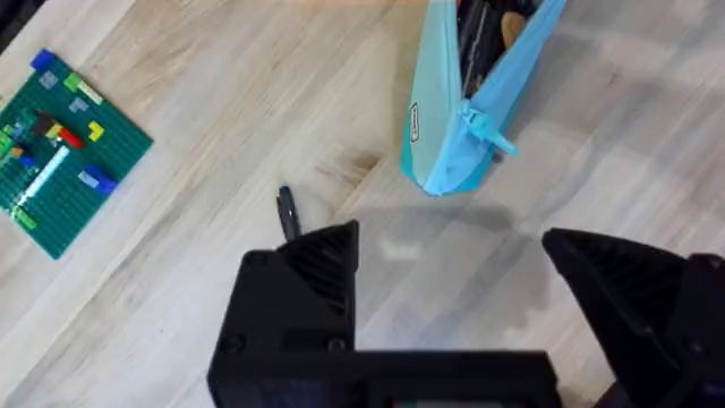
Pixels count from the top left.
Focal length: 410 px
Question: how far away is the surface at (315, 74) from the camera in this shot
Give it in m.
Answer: I'd estimate 0.420 meters.

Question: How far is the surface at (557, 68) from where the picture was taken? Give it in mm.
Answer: 394 millimeters from the camera.

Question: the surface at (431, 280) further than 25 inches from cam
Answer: no

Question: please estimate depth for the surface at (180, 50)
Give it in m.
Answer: Somewhere near 0.440 meters.

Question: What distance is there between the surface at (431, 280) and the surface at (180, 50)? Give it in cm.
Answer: I get 35.3 centimeters.

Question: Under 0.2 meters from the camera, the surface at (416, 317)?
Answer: no

